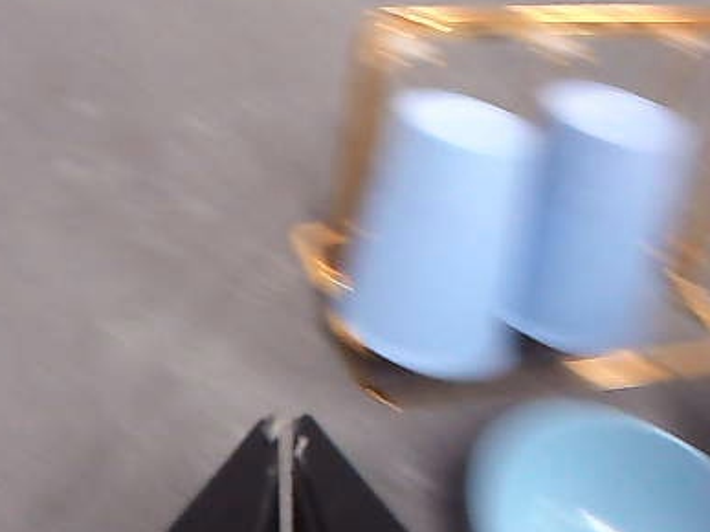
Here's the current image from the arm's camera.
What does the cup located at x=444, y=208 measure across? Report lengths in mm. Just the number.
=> 73
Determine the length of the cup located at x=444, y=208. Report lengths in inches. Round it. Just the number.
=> 5
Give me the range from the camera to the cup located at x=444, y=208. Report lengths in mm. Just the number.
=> 357
